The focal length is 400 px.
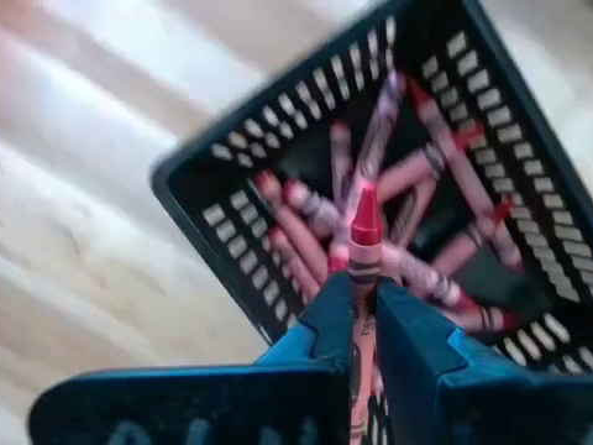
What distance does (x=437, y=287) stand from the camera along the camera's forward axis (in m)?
0.153

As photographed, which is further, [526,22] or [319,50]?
[526,22]

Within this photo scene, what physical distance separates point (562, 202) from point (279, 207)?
0.328ft

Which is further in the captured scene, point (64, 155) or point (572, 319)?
point (64, 155)

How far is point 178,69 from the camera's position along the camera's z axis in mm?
176

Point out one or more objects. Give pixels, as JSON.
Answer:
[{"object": "black mesh basket", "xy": [451, 161]}]

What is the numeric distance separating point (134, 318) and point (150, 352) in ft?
0.062

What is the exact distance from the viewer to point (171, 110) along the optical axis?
0.588ft

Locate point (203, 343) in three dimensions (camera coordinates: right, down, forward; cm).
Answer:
(-4.4, 5.8, 19.7)

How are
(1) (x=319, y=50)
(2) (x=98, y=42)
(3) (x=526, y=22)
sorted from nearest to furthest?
(1) (x=319, y=50) < (3) (x=526, y=22) < (2) (x=98, y=42)

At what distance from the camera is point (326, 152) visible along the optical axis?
0.555ft

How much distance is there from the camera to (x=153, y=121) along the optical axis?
0.593 ft

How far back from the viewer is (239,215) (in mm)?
147

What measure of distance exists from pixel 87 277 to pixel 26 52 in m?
0.101

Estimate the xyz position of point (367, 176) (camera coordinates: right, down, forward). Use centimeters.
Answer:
(2.8, -1.8, 15.4)

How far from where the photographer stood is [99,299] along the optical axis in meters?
0.198

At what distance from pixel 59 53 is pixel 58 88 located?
14 mm

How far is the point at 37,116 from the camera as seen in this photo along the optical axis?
0.185 m
